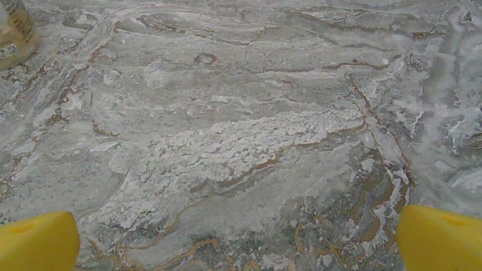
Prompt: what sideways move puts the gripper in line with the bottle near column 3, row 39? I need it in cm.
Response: Left 14.2 cm

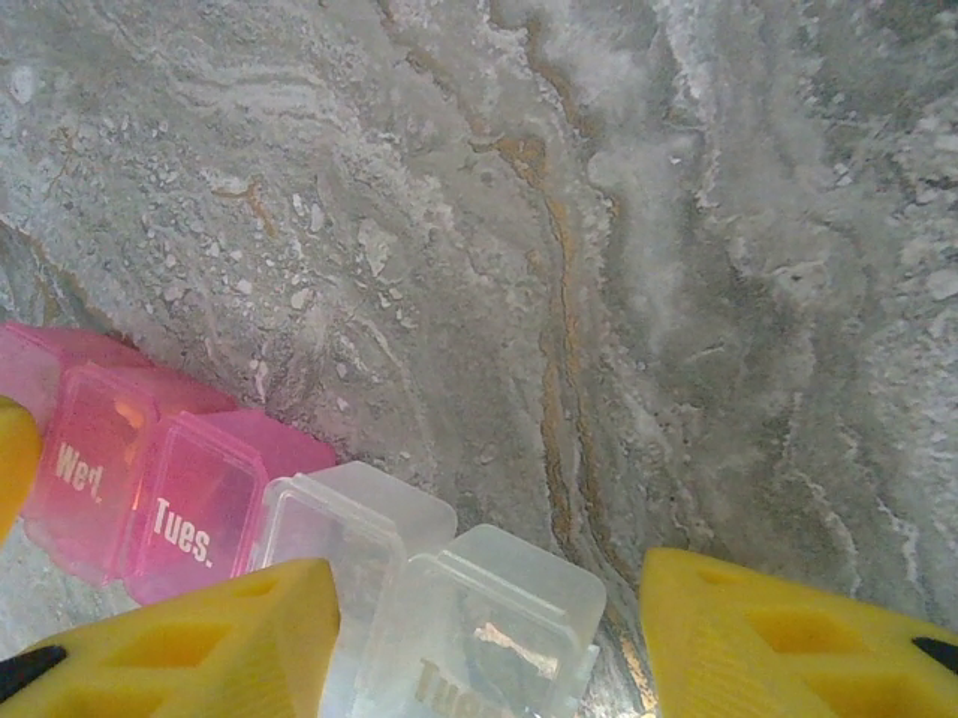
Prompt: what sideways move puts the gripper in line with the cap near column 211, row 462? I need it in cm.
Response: Left 5.0 cm

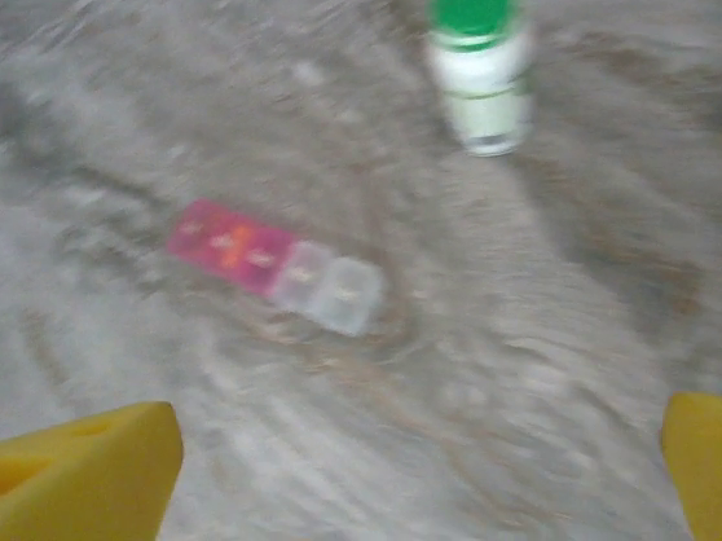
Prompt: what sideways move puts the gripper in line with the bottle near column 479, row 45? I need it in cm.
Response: Right 2.9 cm

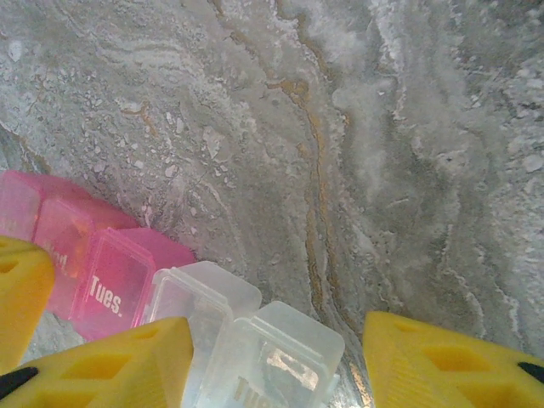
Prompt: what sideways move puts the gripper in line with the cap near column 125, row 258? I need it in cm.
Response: Left 4.8 cm

